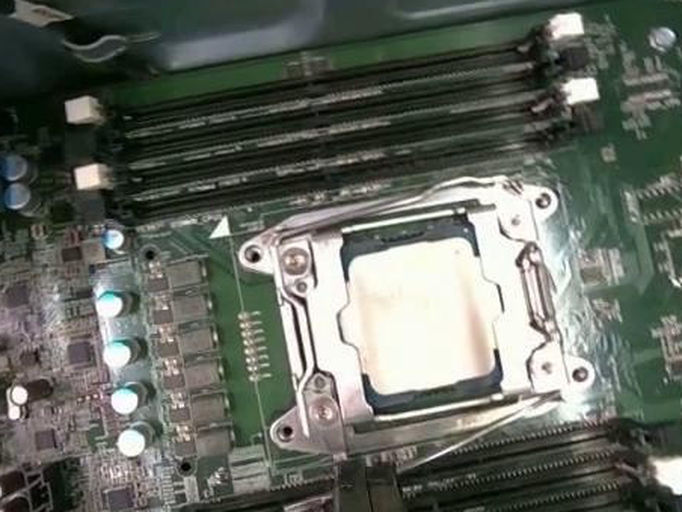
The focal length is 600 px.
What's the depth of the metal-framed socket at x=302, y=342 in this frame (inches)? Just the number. 7.2
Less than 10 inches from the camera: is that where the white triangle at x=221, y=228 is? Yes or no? Yes.
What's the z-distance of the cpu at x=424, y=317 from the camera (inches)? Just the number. 7.2
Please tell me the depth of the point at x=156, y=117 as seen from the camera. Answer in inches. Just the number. 7.3
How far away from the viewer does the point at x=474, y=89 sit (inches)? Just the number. 7.6
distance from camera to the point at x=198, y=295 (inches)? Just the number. 7.1
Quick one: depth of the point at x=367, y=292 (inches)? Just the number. 7.2
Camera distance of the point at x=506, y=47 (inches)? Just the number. 7.6
